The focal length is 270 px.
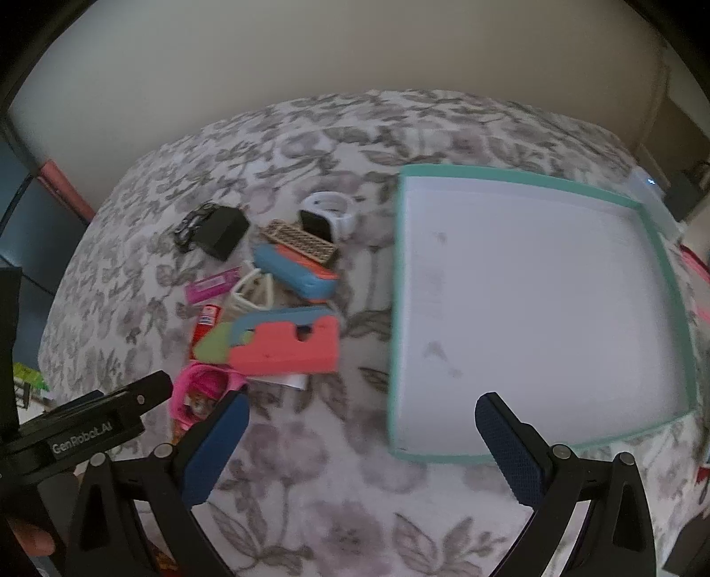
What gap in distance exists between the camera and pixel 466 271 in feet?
0.652

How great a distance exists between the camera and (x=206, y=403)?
0.162 m

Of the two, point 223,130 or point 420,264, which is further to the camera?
point 223,130

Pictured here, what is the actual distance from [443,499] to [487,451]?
4.3 cm

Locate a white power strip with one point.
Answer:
(652,195)

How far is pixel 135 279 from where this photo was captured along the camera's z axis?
0.931 ft

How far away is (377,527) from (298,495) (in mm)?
59

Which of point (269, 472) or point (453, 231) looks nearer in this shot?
point (269, 472)

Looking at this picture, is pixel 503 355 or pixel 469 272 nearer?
pixel 503 355

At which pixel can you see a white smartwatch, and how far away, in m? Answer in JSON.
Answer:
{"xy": [329, 218], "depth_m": 0.209}

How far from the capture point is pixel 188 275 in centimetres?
25.8

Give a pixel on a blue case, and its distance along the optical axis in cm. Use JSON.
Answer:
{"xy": [295, 271], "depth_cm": 18.7}

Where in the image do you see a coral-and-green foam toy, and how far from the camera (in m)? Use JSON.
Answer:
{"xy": [284, 340], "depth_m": 0.156}

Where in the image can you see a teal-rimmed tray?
(400,284)

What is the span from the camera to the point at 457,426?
15.9 cm

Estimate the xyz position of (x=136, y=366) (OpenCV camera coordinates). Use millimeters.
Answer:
(-251, 60, 226)

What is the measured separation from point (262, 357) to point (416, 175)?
19.9 cm

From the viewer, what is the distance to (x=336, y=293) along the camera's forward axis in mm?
216

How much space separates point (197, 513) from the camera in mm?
156

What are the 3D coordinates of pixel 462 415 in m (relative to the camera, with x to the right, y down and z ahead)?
(0.067, 0.067, 0.161)

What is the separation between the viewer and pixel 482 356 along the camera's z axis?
173 millimetres

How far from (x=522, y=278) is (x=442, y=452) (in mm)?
143
